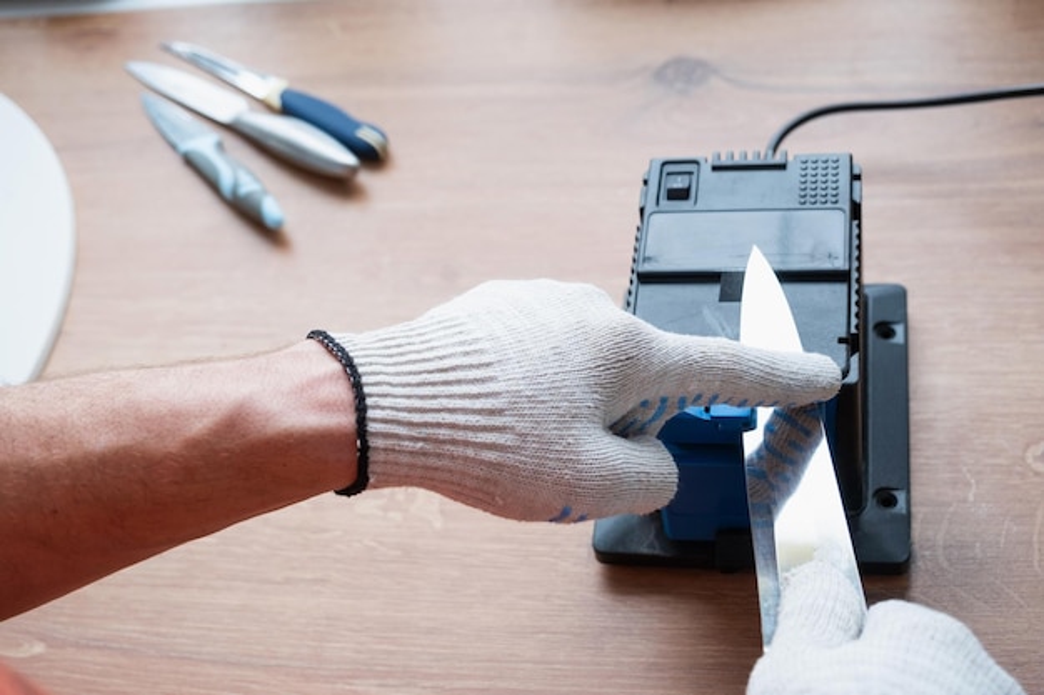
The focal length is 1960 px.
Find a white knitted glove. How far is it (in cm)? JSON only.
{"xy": [549, 400], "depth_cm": 82.5}
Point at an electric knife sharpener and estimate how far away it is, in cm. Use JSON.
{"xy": [828, 322], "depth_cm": 85.0}
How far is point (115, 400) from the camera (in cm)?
84.4
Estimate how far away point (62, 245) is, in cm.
108.3
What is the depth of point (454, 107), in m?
1.106
